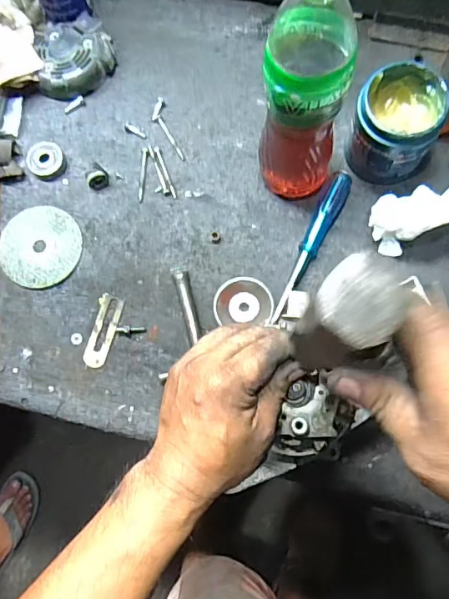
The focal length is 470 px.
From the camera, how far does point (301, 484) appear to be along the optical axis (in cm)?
120.6

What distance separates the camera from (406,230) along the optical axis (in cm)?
51.4

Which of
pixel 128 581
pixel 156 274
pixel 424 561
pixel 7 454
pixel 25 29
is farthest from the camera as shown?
pixel 7 454

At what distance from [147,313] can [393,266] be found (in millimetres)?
288

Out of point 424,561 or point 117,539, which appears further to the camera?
point 424,561

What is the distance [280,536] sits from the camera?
1241 millimetres

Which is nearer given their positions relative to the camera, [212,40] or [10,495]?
[212,40]

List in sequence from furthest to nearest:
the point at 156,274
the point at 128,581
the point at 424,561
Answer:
the point at 424,561 → the point at 156,274 → the point at 128,581

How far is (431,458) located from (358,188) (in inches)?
16.12

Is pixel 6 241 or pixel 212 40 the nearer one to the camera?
pixel 6 241

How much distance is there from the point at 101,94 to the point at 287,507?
1078 mm

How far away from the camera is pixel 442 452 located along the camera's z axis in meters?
0.216

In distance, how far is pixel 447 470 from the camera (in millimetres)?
215

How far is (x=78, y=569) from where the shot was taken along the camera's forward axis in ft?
1.038

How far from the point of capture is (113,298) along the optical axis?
1.849ft

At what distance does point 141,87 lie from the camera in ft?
2.061

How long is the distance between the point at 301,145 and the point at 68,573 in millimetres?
415

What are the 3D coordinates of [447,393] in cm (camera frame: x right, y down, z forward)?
(10.1, 4.2, 21.5)

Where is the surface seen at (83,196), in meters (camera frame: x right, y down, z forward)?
(-0.175, -0.128, 0.588)

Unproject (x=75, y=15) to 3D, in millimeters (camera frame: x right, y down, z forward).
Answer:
(-196, -373, 623)

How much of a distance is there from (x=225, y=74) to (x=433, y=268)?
1.180 feet

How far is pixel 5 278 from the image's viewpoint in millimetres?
569

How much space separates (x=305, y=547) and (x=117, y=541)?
3.181ft
